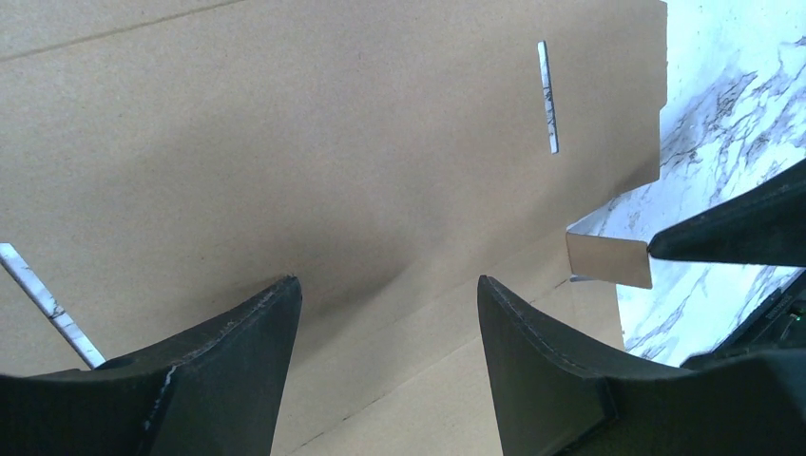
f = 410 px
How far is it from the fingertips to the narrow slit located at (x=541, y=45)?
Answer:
approximately 11.8cm
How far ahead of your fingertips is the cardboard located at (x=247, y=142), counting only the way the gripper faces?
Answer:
approximately 2.5cm
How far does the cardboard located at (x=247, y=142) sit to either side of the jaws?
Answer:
4.3cm to the left
